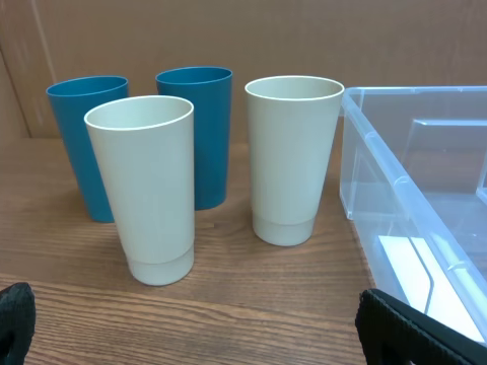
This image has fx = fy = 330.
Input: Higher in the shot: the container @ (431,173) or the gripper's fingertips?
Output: The container @ (431,173) is higher in the shot.
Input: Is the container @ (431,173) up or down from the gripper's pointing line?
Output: Shift down.
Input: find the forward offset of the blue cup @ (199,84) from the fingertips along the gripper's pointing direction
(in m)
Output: Something like 0.286m.
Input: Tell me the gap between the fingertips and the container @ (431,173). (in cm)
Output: Something like 41.6cm.
